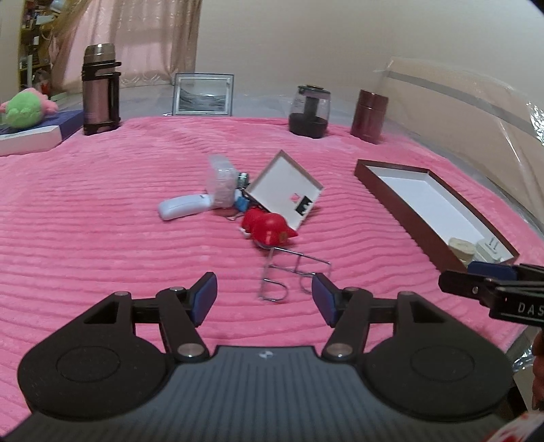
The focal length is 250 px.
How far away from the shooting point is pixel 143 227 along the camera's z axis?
312mm

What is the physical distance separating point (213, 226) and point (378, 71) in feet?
5.665

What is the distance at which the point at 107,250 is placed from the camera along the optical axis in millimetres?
265

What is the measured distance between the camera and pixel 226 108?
33.52 inches

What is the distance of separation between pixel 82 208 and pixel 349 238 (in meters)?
0.407

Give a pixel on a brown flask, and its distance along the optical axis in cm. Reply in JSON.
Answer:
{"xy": [99, 90], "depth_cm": 56.7}

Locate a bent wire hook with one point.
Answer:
[285, 266]

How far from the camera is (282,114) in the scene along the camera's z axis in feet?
3.285

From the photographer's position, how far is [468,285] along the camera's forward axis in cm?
13.5

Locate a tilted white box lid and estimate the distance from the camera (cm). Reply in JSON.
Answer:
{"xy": [284, 190], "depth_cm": 35.8}

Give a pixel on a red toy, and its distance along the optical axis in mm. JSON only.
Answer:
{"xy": [267, 228], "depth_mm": 296}

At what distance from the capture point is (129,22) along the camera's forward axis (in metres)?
1.394

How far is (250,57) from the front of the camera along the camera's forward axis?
1.252m

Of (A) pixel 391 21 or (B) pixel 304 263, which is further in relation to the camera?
(A) pixel 391 21

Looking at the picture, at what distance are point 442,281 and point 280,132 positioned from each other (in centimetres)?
65.5

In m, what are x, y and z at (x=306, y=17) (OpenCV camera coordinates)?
(0.247, -1.194, 1.164)

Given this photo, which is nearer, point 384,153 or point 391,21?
point 384,153

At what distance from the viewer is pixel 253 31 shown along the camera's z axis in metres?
1.163

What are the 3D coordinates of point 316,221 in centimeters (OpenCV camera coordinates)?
(7.5, 0.8, 36.7)

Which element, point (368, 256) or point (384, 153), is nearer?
point (368, 256)

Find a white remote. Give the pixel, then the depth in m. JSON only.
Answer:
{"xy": [184, 206], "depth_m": 0.342}

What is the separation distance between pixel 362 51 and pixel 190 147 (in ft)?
4.845

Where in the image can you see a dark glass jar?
(309, 111)
